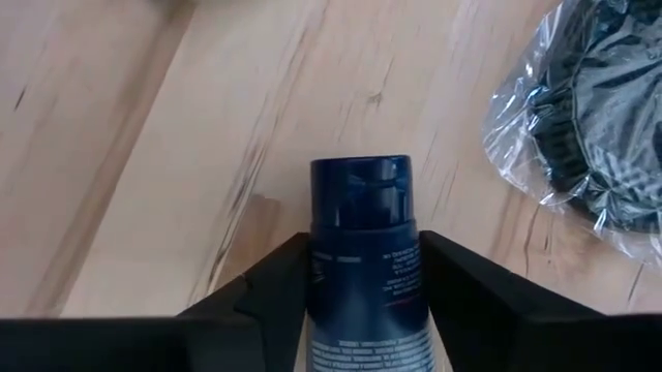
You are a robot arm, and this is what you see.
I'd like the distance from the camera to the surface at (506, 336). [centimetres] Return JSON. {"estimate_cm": 6.1}
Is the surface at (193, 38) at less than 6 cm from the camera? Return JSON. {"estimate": false}
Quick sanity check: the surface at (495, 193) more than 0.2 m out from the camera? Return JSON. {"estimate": false}
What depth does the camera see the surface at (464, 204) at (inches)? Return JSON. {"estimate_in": 4.3}
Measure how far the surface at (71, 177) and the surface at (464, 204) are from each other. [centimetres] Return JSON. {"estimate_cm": 13.0}
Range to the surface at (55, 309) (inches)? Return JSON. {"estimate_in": 4.2}
